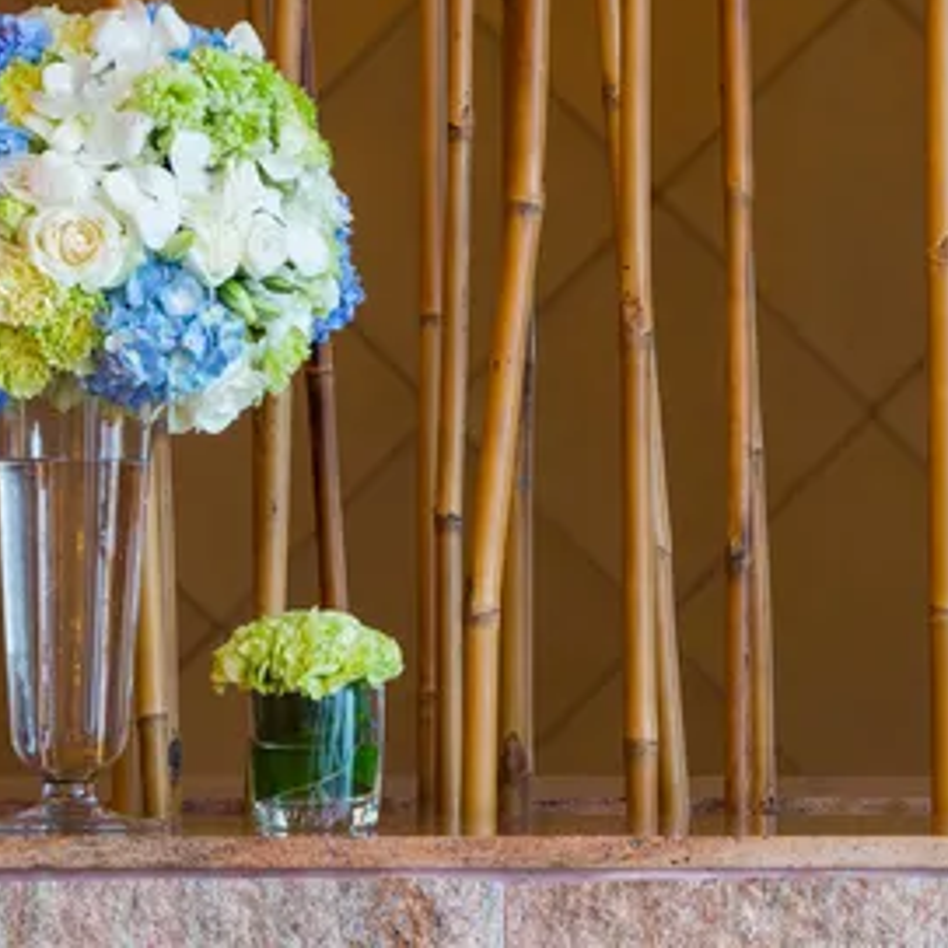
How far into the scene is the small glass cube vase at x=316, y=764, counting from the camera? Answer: About 3.19 meters from the camera.
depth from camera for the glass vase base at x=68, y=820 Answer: The depth is 3.19 meters.
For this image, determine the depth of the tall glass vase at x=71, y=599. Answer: Approximately 3.20 meters.
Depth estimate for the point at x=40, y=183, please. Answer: Maybe 3.10 meters.
